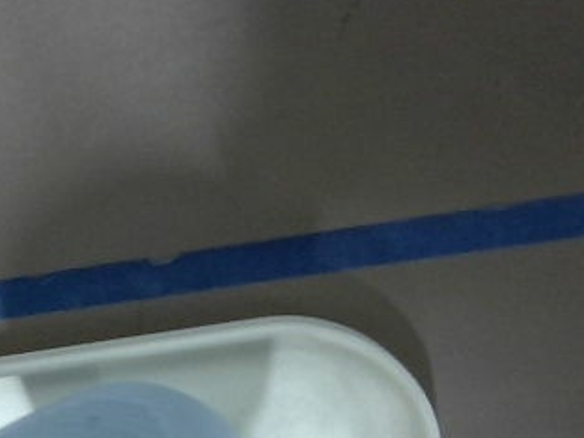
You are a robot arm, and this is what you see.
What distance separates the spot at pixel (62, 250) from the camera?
19.4 cm.
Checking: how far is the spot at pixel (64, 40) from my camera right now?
18.1 cm.
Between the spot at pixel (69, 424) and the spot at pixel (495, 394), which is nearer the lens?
The spot at pixel (69, 424).
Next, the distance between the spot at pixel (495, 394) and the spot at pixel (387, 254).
4.5 cm.
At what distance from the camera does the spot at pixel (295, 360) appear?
20.0 cm.
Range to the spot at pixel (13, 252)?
19.4 cm.
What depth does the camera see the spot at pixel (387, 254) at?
19.7 cm.
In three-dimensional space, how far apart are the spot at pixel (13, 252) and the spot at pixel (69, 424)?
5.1 cm.
